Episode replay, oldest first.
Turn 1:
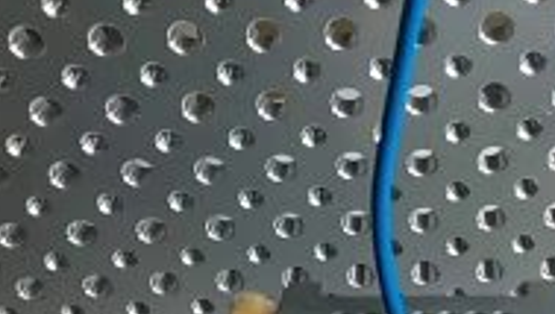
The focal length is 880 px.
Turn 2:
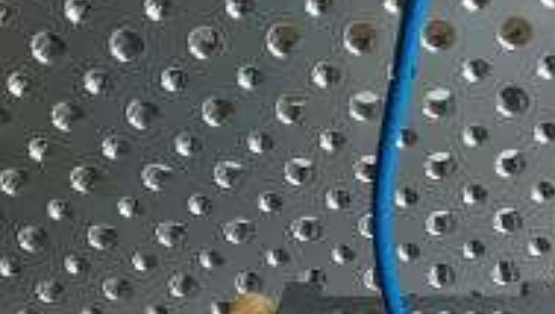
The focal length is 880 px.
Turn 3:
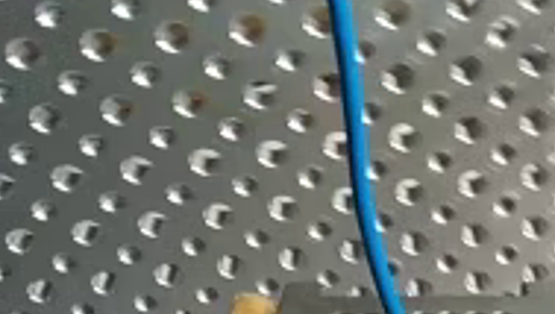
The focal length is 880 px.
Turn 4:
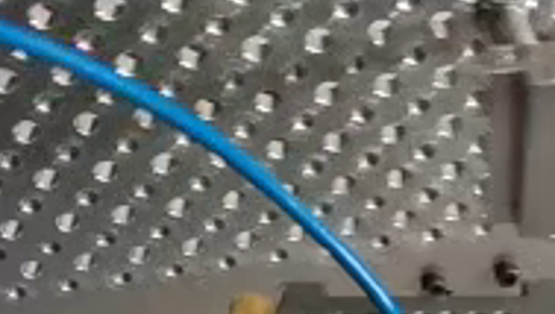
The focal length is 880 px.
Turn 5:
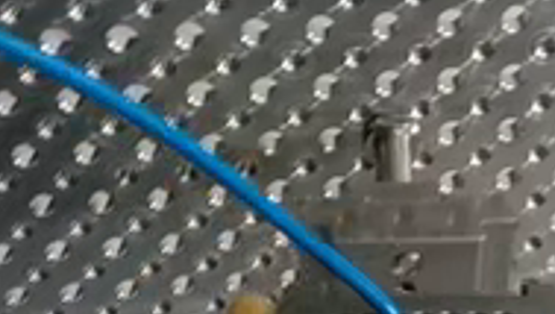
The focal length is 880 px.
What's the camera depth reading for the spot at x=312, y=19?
275 mm

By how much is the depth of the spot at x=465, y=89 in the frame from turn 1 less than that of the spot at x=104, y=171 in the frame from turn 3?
41 mm

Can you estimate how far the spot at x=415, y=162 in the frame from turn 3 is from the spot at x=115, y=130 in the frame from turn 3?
88 mm

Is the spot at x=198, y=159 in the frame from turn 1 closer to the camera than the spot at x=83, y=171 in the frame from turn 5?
yes

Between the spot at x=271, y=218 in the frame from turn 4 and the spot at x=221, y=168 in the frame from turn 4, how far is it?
29 mm

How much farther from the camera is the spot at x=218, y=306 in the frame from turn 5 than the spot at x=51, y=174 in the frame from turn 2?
82 mm

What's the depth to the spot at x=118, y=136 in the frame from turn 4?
310 mm

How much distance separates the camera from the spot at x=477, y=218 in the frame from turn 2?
255 mm

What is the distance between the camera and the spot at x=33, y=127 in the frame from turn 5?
302 mm

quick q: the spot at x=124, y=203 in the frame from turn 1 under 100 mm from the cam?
no

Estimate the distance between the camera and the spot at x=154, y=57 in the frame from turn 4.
291 mm

